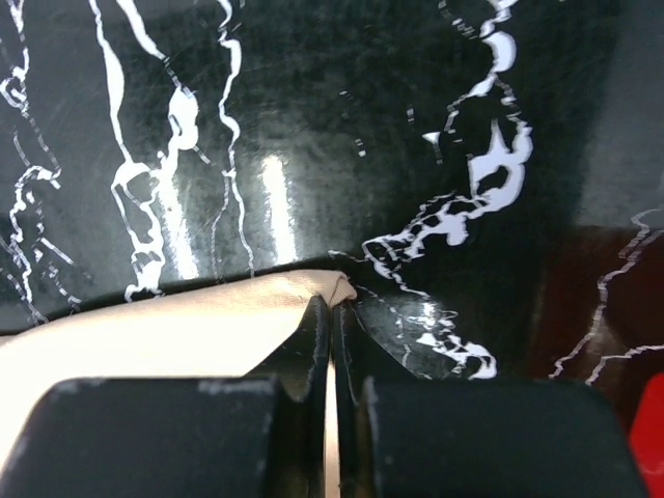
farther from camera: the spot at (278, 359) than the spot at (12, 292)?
no
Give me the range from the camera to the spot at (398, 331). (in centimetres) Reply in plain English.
Maybe 15.6 cm.
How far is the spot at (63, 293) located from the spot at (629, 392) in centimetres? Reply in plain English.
The distance is about 24.4 cm.
